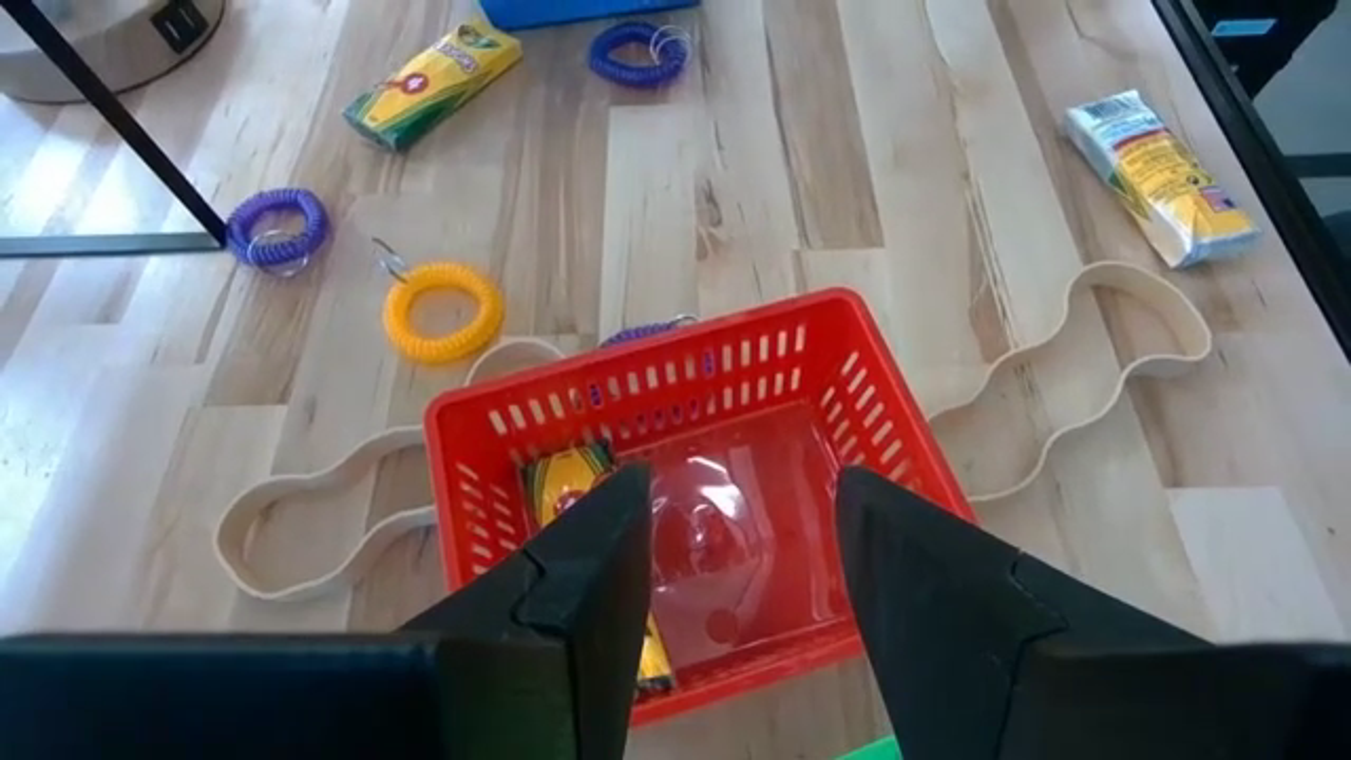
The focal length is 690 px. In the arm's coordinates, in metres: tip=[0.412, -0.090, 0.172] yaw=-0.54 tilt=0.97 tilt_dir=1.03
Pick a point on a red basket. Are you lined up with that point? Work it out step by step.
Red basket: pixel (763, 397)
Going straight down, the gripper lands at: (715, 670)
Gap right in the picture: about 0.021 m
Gap up in the picture: about 0.106 m
Picture right, in the arm's axes = (cos(yaw), sin(yaw)) = (cos(-0.54), sin(-0.54)) = (0.858, -0.514)
Picture up, in the arm's axes = (-sin(yaw), cos(yaw)) = (0.514, 0.858)
Move = gap right * picture right + gap up * picture up = 0.021 * (0.858, -0.514) + 0.106 * (0.514, 0.858) = (0.073, 0.080) m
Target = tip + move = (0.412, -0.090) + (0.073, 0.080) = (0.485, -0.010) m
Distance to move = sqrt(0.073^2 + 0.080^2) = 0.108 m
Lined up (within 0.02 m)? 0.108 >= 0.02, so no
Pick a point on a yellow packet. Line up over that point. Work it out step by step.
Yellow packet: pixel (395, 112)
Going straight down, the gripper lands at: (715, 670)
Gap right in the picture: about -0.159 m
Gap up in the picture: about 0.269 m
Picture right, in the arm's axes = (cos(yaw), sin(yaw)) = (cos(-0.54), sin(-0.54)) = (0.858, -0.514)
Picture up, in the arm's axes = (-sin(yaw), cos(yaw)) = (0.514, 0.858)
Move = gap right * picture right + gap up * picture up = -0.159 * (0.858, -0.514) + 0.269 * (0.514, 0.858) = (0.002, 0.313) m
Target = tip + move = (0.412, -0.090) + (0.002, 0.313) = (0.414, 0.223) m
Distance to move = sqrt(0.002^2 + 0.313^2) = 0.313 m
Lined up already (within 0.02 m)? 0.313 >= 0.02, so no
